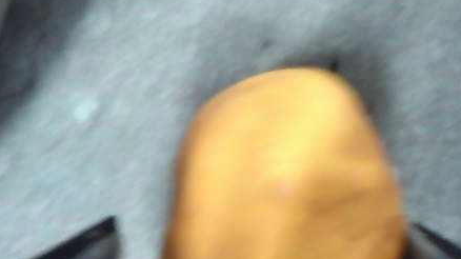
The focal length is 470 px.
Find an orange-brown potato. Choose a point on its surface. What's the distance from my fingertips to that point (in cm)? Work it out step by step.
Where the fingertips would meet: at (259, 228), depth ≈ 13.4 cm
Orange-brown potato: at (287, 230), depth ≈ 10.3 cm
Ahead = object depth − fingertip depth = 10.3 − 13.4 = -3.1 cm
Right of the fingertips ≈ 0.6 cm
Down from the fingertips ≈ -0.6 cm
Distance = √(ahead² + right² + down²) = √((-3.1)² + 0.6² + (-0.6)²) = 3.2 cm
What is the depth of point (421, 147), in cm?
15.8
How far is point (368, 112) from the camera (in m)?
0.160
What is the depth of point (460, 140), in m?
0.157
